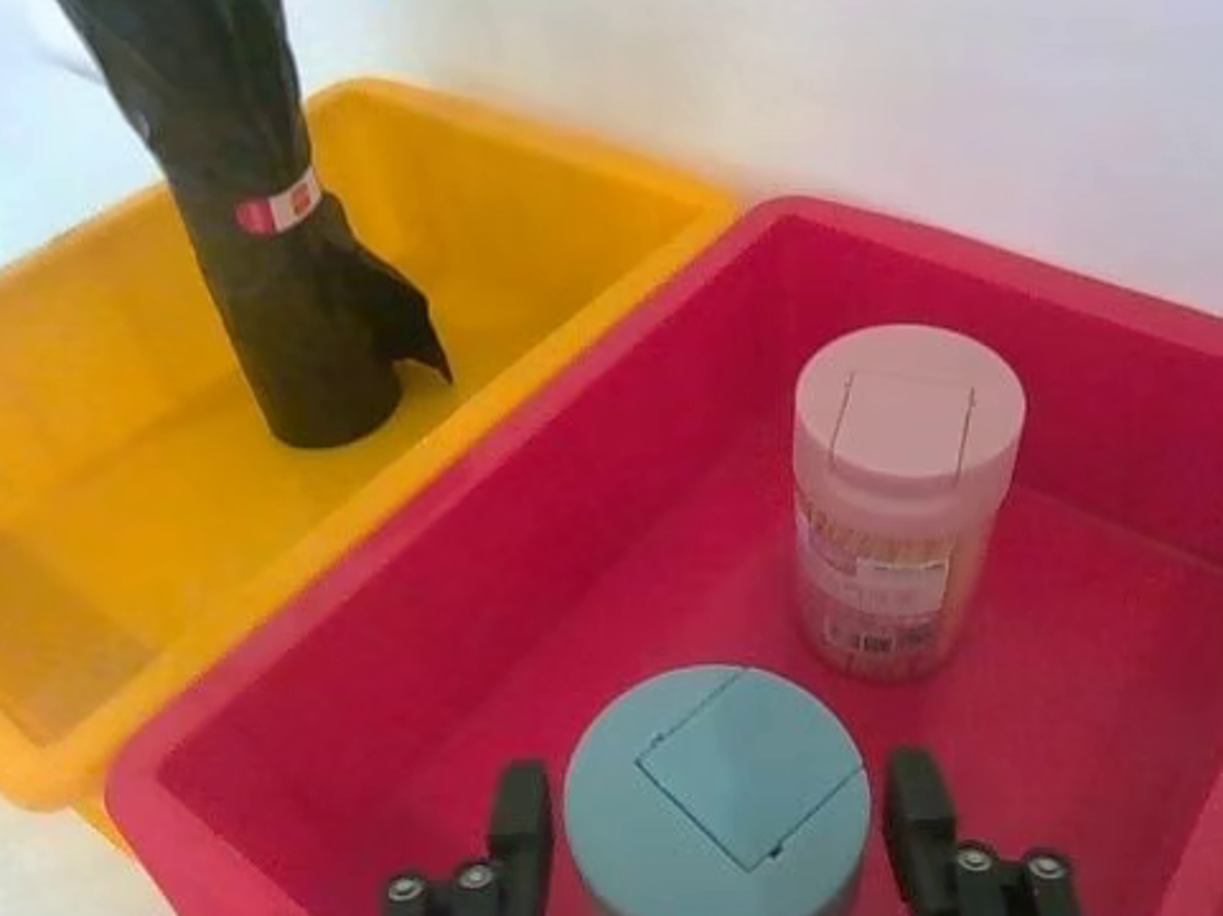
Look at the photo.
[request] Depth of the garbage bag at pixel (242, 192) from the viewer in cm? Tell me briefly.
[reply] Its depth is about 26.5 cm.
[request] Is it the blue-lidded jar at pixel (710, 823) or the pink-lidded jar at pixel (901, 497) that's farther from the camera? Tell me briefly.
[reply] Looks like the pink-lidded jar.
[request] Ignore everything else; how wide is the pink-lidded jar at pixel (901, 497) in cm? Tell me briefly.
[reply] 4.5 cm wide.
